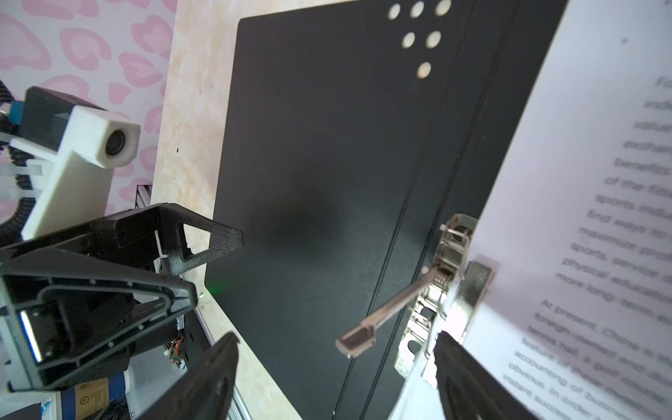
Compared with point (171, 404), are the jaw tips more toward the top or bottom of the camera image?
Top.
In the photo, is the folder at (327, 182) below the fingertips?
No.
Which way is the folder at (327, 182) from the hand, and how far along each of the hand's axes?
Left: 0.3 cm, up: 2.5 cm, forward: 10.6 cm.
